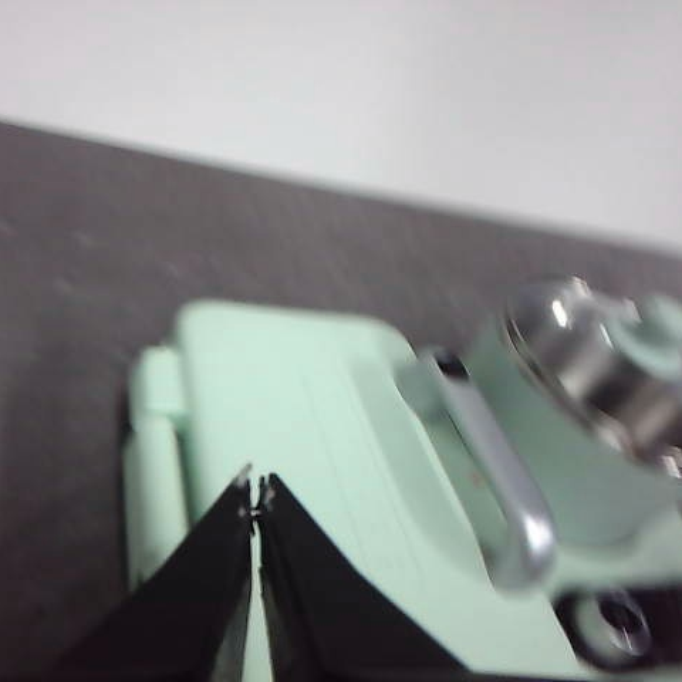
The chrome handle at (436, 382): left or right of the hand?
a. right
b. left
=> a.
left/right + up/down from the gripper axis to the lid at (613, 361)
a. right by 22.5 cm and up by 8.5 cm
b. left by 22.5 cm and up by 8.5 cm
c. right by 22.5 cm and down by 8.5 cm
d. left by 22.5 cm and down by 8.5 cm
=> c.
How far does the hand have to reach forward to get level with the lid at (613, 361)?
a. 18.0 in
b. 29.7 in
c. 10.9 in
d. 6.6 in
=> c.
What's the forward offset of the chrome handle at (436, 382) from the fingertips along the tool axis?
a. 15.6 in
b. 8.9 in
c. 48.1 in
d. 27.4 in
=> b.
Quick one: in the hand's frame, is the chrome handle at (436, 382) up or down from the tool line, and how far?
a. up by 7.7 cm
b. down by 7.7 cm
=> b.
